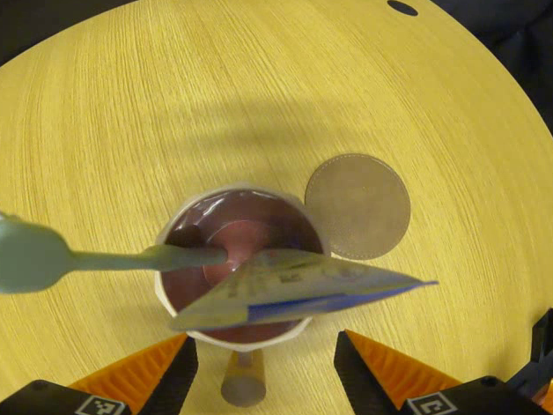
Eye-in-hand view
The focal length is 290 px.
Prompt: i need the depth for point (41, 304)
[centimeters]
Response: Close to 18.5cm.

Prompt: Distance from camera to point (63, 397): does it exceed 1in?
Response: Yes

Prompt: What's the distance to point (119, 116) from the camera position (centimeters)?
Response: It's about 23.1cm away.

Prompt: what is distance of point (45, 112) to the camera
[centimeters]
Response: Depth: 22.6cm.

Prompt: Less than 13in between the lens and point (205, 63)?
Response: Yes

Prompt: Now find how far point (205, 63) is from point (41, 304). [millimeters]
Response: Approximately 320mm.

